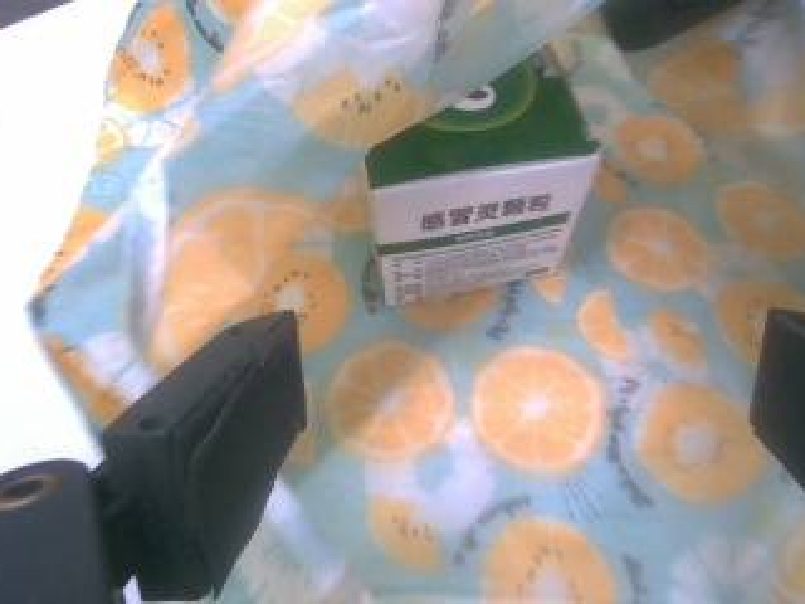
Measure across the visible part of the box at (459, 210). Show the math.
Physical size ≈ 8.4 cm
Edge pixels: (375, 260), (588, 136)
Size in the image = sqrt((588 - 375)^2 + (260 - 136)^2) = 246 px
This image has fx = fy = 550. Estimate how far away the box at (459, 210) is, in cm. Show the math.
Distance from the camera = focal length * physical size / size in the image = 550 * 8.4 / 246 = 18.8 cm
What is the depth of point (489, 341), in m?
0.22
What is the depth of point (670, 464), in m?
0.20
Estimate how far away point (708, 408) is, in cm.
21.5
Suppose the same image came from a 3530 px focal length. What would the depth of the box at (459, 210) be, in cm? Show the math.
Distance from the camera = focal length * physical size / size in the image = 3530 * 8.4 / 246 = 120.5 cm
